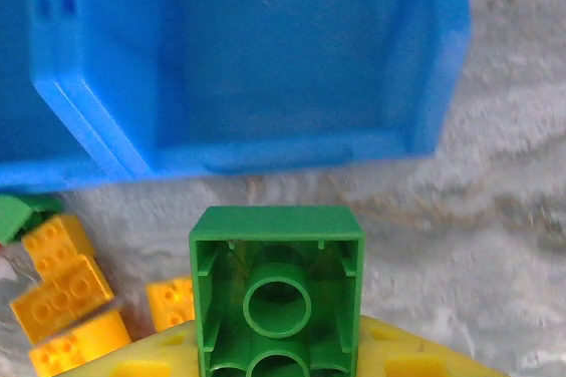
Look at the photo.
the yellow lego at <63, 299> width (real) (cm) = 3.2
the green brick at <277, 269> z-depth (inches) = 2.8
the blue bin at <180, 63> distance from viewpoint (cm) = 25.2
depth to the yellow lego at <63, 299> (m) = 0.251
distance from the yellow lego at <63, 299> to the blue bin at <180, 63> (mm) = 170
